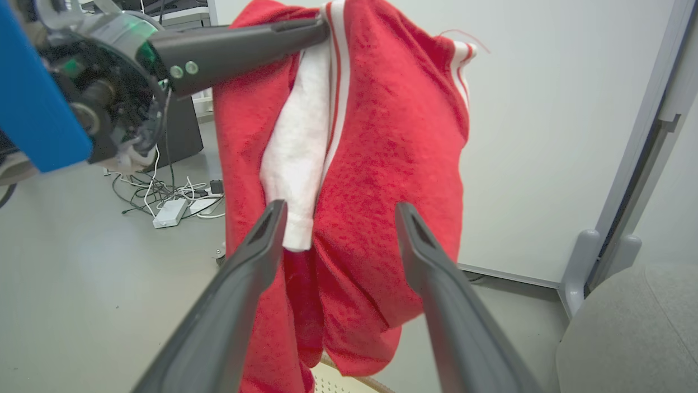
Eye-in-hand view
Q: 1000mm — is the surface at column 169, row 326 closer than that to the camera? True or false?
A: true
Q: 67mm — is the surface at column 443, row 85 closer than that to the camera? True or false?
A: false
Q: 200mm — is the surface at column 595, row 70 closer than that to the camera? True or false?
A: false
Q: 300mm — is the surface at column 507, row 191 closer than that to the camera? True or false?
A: false
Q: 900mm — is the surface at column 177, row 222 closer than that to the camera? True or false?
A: false
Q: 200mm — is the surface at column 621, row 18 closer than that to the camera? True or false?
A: false
